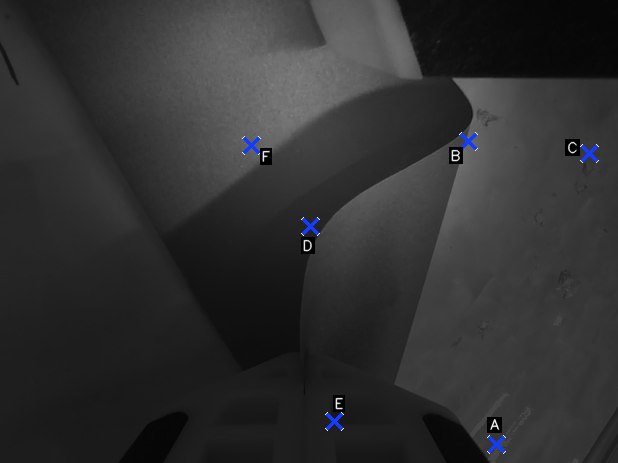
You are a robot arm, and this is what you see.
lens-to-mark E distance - 7.1 centimeters
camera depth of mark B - 13.8 centimeters
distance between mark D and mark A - 13.6 centimeters
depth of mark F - 9.5 centimeters
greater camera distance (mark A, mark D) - mark A
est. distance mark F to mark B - 8.6 centimeters
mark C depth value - 18.2 centimeters
